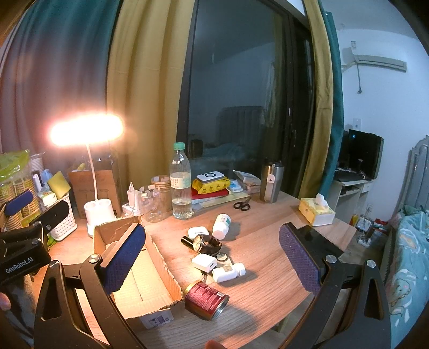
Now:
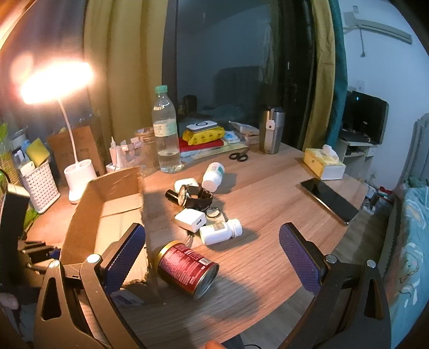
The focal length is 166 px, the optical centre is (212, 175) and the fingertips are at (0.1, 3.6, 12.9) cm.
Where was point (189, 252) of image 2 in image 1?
[208, 287]
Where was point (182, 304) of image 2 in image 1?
[200, 325]
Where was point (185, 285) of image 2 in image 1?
[207, 311]
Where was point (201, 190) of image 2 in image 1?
[211, 238]
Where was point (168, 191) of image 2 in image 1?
[184, 237]
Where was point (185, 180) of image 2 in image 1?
[197, 228]
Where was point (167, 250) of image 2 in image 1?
[193, 287]
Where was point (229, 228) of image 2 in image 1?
[235, 270]
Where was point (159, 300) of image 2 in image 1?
[183, 322]
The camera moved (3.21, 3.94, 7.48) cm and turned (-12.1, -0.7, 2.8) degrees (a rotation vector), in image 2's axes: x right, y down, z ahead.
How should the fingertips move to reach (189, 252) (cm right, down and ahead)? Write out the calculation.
Match in image 1: (208, 287)
Lens distortion: too large to triangulate
Depth by eye: about 18.1 cm
Right of the camera: about -2.7 cm
Down from the camera: about 9.1 cm
Offset = (right, down, depth) - fingertips = (-2.7, 9.1, 18.1) - (0.1, 3.6, 12.9) = (-2.8, 5.5, 5.2) cm
Between the fingers? no
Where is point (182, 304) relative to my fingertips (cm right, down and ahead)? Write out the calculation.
Match in image 1: (200, 325)
Lens distortion: too large to triangulate
Depth by eye: about 15.9 cm
Right of the camera: about -3.8 cm
Down from the camera: about 16.2 cm
Offset = (right, down, depth) - fingertips = (-3.8, 16.2, 15.9) - (0.1, 3.6, 12.9) = (-3.9, 12.6, 3.0) cm
Between the fingers? no
